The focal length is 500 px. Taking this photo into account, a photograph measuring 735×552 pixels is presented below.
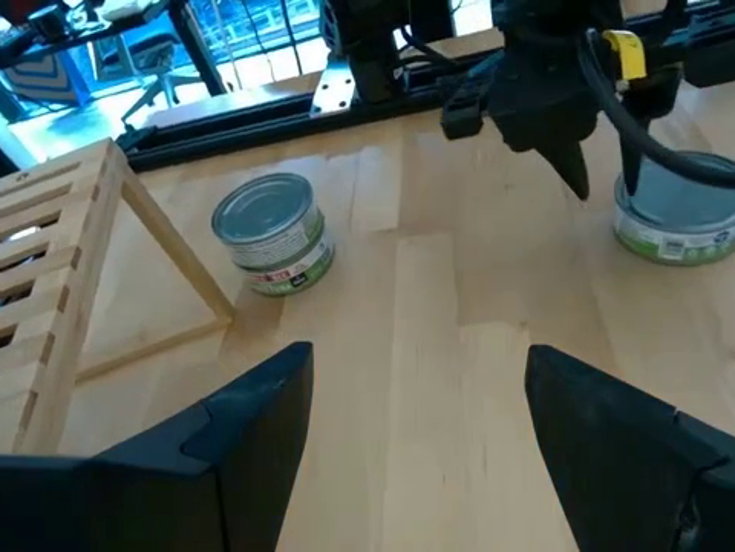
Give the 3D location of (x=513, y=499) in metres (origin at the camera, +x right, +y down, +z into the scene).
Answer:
(0.076, 0.116, 0.255)

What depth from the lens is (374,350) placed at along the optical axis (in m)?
0.347

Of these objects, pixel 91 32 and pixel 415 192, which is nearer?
pixel 415 192

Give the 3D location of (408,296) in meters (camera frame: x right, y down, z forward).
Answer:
(0.030, 0.016, 0.372)

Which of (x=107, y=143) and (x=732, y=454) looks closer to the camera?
(x=732, y=454)

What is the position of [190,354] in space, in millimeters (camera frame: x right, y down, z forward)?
(-141, 63, 394)

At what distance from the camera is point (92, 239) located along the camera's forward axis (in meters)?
0.241

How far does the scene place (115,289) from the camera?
1.581 ft

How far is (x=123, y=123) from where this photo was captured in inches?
119.88

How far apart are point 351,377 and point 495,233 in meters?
0.162

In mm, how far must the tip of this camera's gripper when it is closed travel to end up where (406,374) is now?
222

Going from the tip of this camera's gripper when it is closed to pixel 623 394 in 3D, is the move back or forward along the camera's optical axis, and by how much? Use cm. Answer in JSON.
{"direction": "back", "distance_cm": 3.0}

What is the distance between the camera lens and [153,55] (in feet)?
9.143

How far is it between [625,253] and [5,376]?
35.5 centimetres

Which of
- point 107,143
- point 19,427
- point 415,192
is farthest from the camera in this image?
point 415,192

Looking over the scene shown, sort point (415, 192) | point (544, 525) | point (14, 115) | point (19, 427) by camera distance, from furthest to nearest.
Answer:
point (14, 115) → point (415, 192) → point (544, 525) → point (19, 427)

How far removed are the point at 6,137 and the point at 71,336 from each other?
1.994m

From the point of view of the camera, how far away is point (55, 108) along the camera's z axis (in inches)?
134.85

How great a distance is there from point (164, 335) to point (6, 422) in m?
0.263

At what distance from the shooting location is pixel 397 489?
0.276 m

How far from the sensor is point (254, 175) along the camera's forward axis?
0.556 meters

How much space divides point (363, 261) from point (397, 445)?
16.4 cm

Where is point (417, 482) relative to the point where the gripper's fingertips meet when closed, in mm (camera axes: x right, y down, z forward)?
(16, 95, 167)

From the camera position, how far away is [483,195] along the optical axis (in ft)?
1.399

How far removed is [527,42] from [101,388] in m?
0.393

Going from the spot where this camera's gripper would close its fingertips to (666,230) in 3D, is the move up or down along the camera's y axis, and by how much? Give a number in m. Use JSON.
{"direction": "up", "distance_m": 0.049}

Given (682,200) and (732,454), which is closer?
(732,454)
